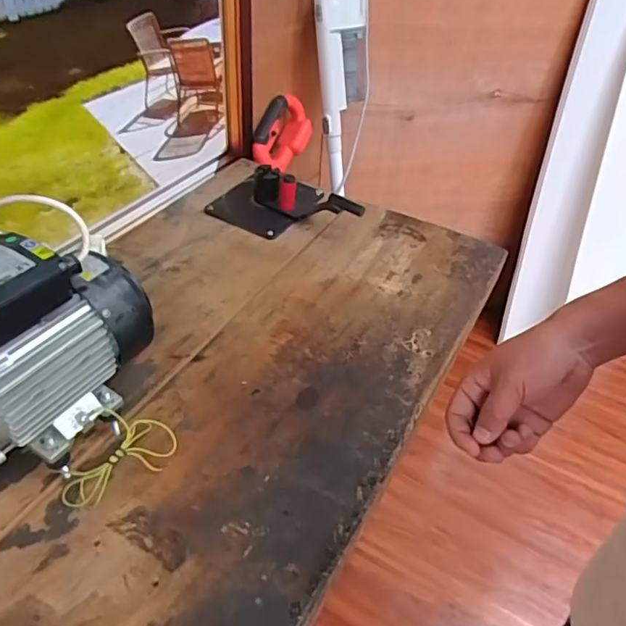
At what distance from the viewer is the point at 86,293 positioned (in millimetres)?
562

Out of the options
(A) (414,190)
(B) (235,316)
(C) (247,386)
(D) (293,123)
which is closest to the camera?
(C) (247,386)

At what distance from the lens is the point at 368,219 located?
100.5 cm

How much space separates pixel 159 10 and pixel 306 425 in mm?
655

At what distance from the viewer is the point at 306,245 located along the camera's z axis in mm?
961

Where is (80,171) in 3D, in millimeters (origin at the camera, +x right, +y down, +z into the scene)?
(-349, -211, 813)

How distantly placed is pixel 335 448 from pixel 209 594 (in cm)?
21.2

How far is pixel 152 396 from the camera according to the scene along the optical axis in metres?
0.702

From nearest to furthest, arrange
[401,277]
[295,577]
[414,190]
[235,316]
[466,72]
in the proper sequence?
[295,577], [235,316], [401,277], [466,72], [414,190]

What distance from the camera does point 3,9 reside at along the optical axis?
2.096 feet

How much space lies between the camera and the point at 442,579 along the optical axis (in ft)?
4.224

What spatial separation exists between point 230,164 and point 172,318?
1.451 feet

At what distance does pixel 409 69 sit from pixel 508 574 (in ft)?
4.107

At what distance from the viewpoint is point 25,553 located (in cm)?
54.3

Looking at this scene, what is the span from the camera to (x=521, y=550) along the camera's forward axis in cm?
133.8

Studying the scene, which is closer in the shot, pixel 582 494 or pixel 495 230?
pixel 582 494

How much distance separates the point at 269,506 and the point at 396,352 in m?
0.295

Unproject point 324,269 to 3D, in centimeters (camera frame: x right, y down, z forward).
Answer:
(1.9, -7.1, 90.5)

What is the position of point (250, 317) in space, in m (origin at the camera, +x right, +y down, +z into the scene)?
(-0.095, 0.008, 0.821)

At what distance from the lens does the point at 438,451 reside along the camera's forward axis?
1569 millimetres

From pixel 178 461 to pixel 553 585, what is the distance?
1083mm

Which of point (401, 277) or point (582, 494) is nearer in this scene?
point (401, 277)

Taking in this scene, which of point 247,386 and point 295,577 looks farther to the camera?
point 247,386
